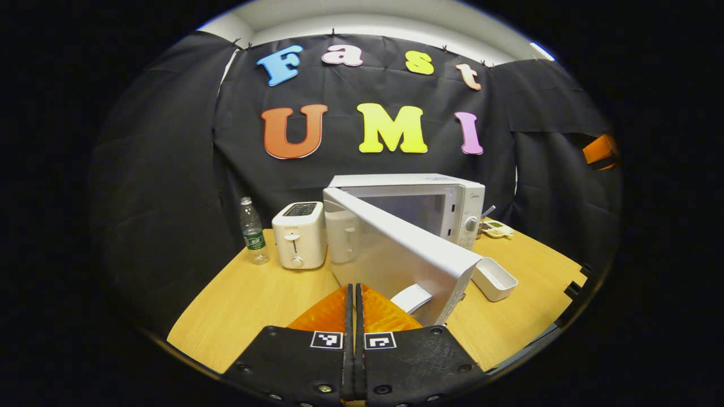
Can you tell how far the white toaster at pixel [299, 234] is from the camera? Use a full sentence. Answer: In camera coordinates, the white toaster at pixel [299, 234] has a depth of 0.409 m.
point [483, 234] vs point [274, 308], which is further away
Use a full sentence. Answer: Depth comparison of point [483, 234] and point [274, 308]: the farther is point [483, 234].
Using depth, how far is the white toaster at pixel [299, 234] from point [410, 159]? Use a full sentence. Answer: In the real scene, the white toaster at pixel [299, 234] and point [410, 159] are separated by 0.661 m, point to point.
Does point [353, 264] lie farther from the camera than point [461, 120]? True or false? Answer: false
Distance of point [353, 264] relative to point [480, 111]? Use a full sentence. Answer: The estimated distance from point [353, 264] to point [480, 111] is 1.150 m.
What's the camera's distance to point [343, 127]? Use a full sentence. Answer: Point [343, 127] has a depth from the camera of 0.744 m.
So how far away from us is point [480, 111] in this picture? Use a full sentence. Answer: From where the picture was taken, point [480, 111] is about 0.756 m away.
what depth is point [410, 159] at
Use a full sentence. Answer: The distance from the camera to point [410, 159] is 0.826 m.
